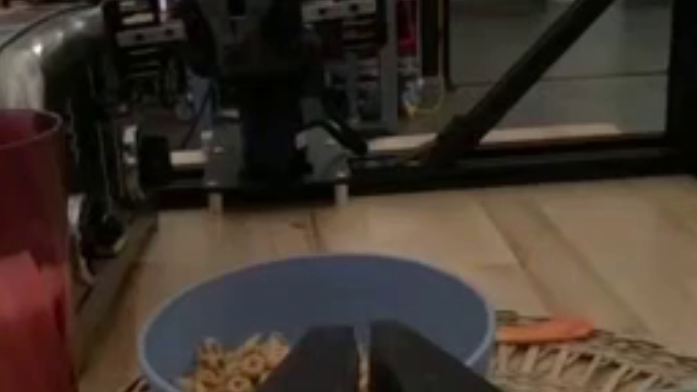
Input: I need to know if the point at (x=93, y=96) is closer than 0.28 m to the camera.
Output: nope
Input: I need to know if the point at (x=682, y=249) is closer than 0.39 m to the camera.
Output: nope
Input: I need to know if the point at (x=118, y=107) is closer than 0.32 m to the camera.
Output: nope
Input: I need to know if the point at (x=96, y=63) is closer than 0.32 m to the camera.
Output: nope
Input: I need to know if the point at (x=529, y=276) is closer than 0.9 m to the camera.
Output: yep
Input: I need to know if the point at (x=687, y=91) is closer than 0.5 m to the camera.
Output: nope
